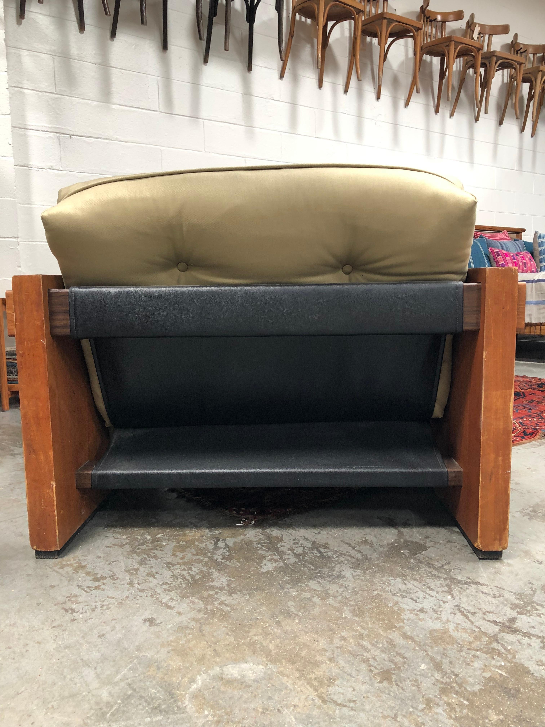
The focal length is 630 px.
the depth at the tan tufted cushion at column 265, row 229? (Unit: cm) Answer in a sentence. The tan tufted cushion at column 265, row 229 lies at roughly 107.2 cm from the camera.
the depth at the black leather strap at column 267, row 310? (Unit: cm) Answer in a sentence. The black leather strap at column 267, row 310 lies at roughly 110.1 cm from the camera.
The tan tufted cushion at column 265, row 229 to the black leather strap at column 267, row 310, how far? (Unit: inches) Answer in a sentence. As the crow flies, the tan tufted cushion at column 265, row 229 to the black leather strap at column 267, row 310 is 5.5 in.
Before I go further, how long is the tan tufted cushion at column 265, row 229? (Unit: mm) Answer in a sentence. Tip to tip, the tan tufted cushion at column 265, row 229 measures about 728 mm.
